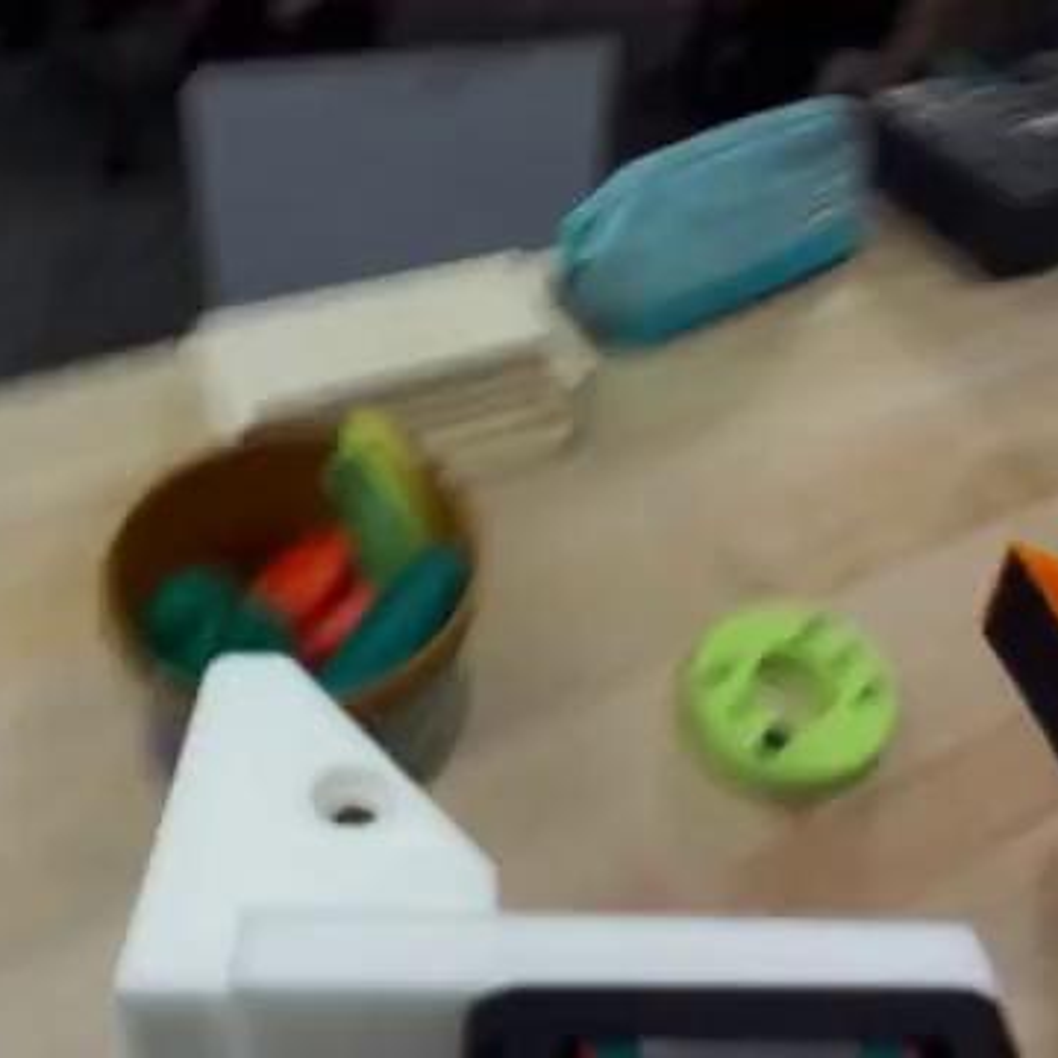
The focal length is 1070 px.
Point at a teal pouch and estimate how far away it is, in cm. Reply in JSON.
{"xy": [721, 218], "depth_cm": 63.7}
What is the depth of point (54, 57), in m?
2.763
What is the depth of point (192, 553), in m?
0.439
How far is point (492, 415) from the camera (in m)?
0.562
